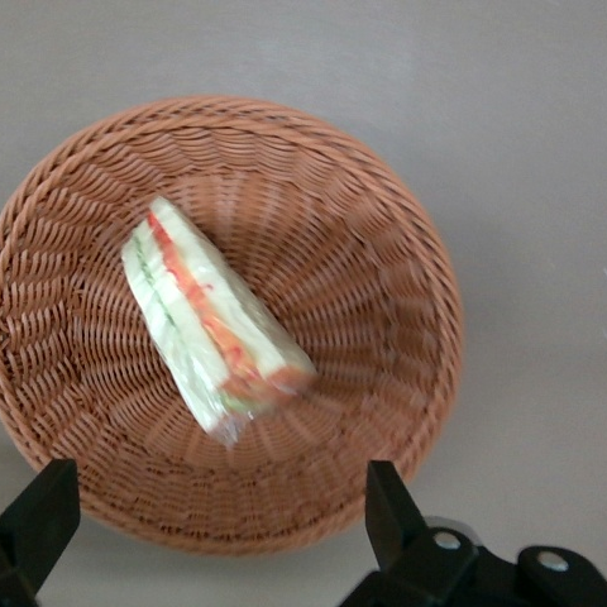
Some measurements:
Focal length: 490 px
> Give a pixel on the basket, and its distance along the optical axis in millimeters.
(56,240), 302 millimetres
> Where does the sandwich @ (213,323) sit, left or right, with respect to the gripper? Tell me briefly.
Easy: left.
